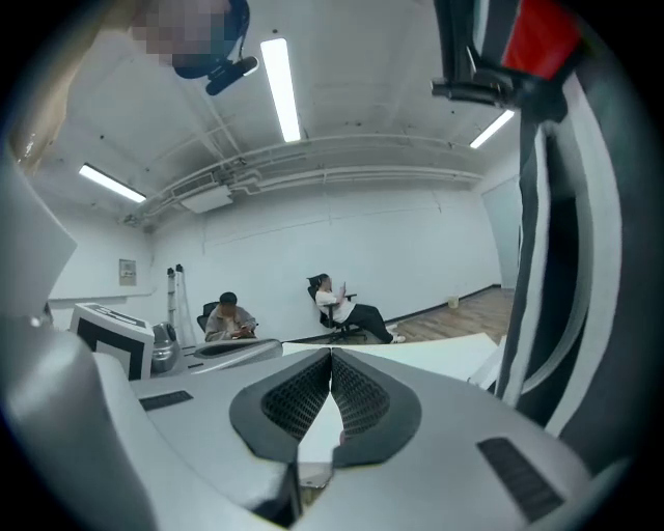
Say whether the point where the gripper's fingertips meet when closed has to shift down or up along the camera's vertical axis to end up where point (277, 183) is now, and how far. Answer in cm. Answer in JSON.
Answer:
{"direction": "up", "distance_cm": 139.7}

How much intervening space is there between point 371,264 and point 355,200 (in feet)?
4.07

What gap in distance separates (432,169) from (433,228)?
117.4 centimetres

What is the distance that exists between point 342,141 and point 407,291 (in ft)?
9.68

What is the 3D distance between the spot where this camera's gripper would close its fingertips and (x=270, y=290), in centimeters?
263.7

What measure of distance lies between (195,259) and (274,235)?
1.65 meters

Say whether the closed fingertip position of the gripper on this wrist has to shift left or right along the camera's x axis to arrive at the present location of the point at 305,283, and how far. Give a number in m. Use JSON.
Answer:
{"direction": "left", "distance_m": 0.439}

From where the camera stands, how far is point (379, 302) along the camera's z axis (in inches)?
105.39

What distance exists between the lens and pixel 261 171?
2418mm

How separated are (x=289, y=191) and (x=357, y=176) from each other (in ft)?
4.08

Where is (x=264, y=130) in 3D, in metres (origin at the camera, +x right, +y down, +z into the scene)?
(-1.060, -2.123, 1.865)

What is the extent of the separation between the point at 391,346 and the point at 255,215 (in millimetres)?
2871

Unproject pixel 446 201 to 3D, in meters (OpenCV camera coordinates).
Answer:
(2.598, -1.483, 2.963)

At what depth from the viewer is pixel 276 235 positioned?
2592mm

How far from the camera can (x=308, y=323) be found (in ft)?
8.32

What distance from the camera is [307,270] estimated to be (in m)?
2.59

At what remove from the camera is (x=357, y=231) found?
273.6 centimetres

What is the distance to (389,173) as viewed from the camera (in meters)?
2.48

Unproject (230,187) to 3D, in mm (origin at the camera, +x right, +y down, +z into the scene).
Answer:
(-1621, -1274, 2096)

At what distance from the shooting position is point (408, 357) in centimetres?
47.1

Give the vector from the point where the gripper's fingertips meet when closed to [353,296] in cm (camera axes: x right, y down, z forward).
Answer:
(34.6, 42.5, 240.8)

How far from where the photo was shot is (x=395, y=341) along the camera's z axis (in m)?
2.00
